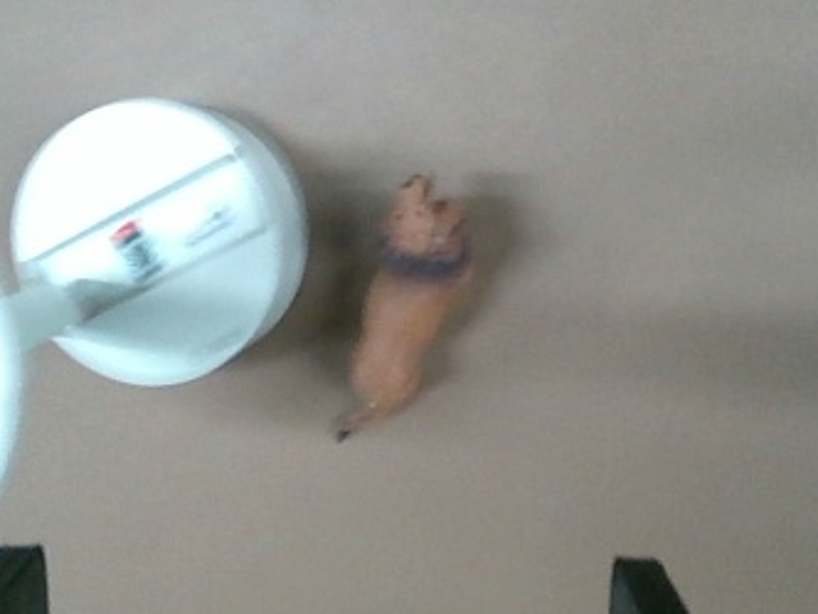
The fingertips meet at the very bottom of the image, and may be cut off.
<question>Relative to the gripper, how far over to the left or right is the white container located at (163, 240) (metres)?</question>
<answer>left: 0.08 metres</answer>
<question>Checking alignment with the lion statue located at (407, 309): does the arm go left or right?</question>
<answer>right</answer>
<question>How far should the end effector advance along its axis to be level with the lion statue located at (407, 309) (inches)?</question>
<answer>7 inches</answer>
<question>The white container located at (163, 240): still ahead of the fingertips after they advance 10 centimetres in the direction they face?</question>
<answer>yes</answer>
